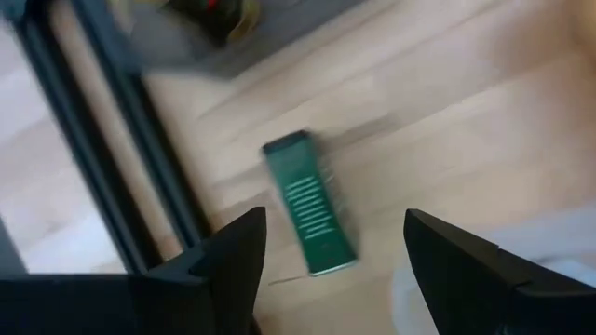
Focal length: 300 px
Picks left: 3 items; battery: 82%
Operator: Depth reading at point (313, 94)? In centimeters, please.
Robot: roughly 22.4 cm
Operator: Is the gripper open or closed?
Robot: Open
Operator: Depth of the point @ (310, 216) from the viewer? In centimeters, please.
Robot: roughly 17.3 cm
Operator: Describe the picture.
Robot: A blurry view of a small green block-like object with a dark end on a pale wooden surface, with black gripper fingers at the bottom and dark bars on the left.
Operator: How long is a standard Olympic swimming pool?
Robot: An Olympic swimming pool is 50 metres long.
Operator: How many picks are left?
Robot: 3 items
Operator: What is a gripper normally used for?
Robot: It is used for grasping and moving objects.
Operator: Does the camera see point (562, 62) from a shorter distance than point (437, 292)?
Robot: no
